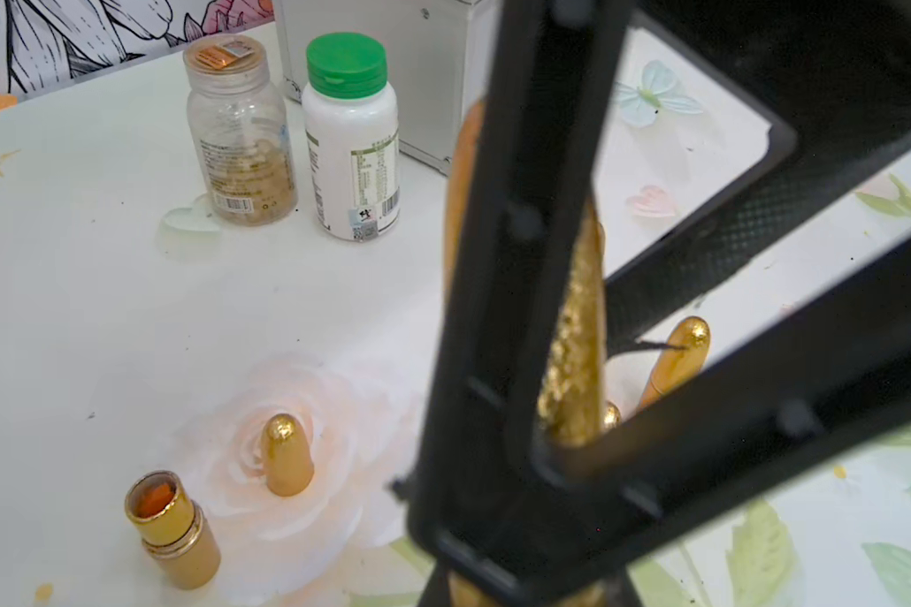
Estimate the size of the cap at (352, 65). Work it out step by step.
True span ≈ 3.8 cm
Edge pixels: (307, 65), (386, 65)
Span in the image = 386 − 307 = 79 px
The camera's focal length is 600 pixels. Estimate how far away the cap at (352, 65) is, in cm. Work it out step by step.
Depth = focal length × true span ÷ span in the image = 600 × 3.8 ÷ 79 = 28.9 cm
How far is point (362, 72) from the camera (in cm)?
30.3
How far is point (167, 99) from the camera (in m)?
0.44
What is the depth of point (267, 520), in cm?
25.4
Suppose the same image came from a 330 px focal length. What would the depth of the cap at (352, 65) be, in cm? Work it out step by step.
Depth = focal length × true span ÷ span in the image = 330 × 3.8 ÷ 79 = 15.9 cm
